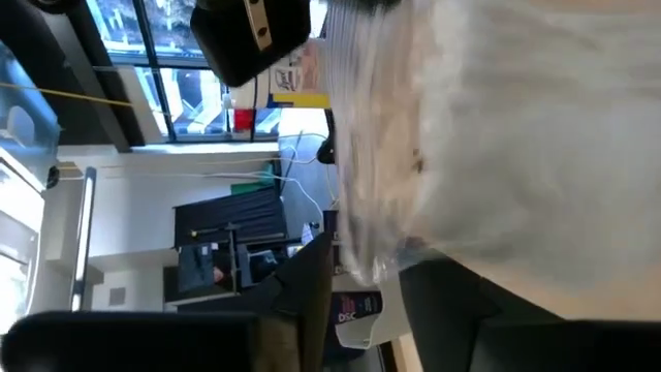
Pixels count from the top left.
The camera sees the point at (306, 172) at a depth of 4.04 m.
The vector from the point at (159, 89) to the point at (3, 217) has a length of 2.04 m.
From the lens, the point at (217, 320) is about 0.04 m away.
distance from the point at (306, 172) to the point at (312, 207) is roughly 0.44 m
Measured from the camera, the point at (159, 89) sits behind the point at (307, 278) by 4.03 m.
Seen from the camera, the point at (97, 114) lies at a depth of 3.97 m.
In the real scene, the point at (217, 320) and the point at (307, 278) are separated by 0.04 m, point to point.
